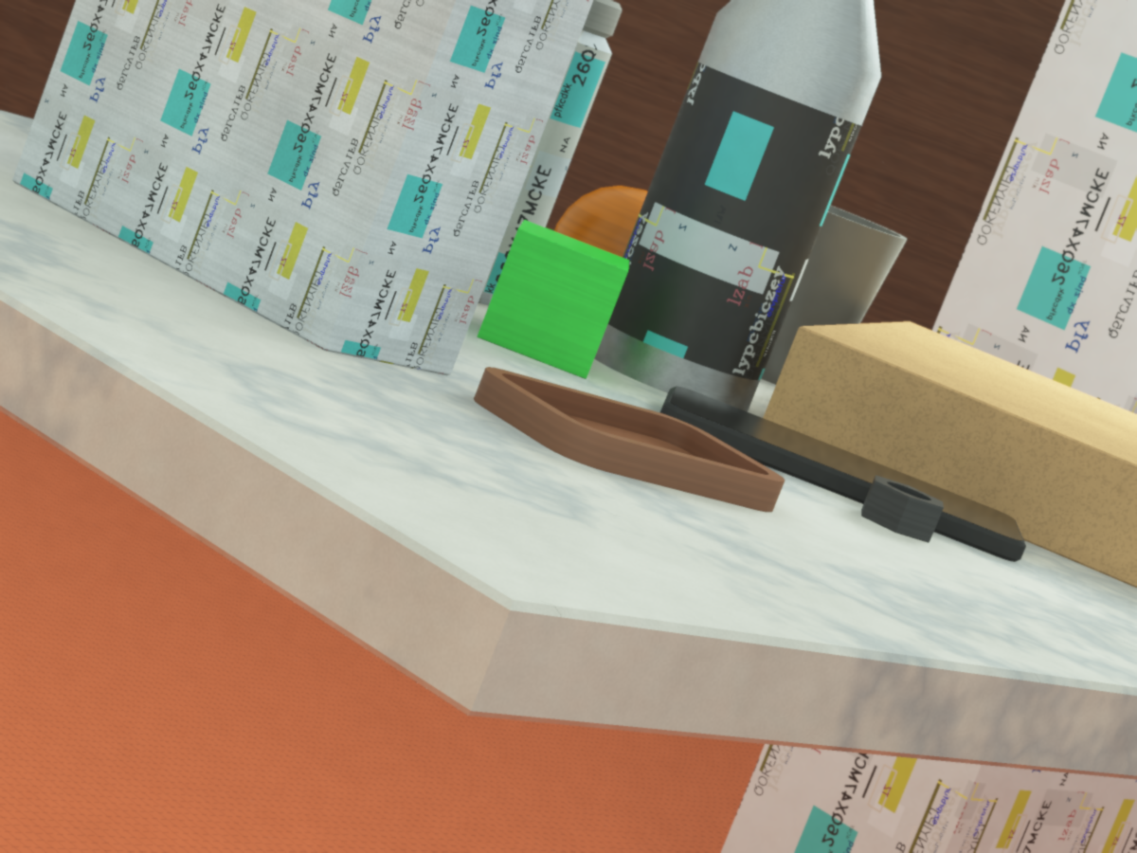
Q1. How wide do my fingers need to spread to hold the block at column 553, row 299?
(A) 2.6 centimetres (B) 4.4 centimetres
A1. (B) 4.4 centimetres

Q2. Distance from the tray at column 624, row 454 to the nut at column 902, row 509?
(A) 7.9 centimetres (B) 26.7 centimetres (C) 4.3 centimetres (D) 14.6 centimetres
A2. (D) 14.6 centimetres

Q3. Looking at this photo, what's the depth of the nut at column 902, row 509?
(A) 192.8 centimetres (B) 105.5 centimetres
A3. (B) 105.5 centimetres

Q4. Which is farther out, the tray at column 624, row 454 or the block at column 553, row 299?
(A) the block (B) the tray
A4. (A) the block

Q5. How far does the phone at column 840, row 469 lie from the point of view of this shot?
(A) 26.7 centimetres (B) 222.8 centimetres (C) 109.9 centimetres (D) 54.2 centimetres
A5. (C) 109.9 centimetres

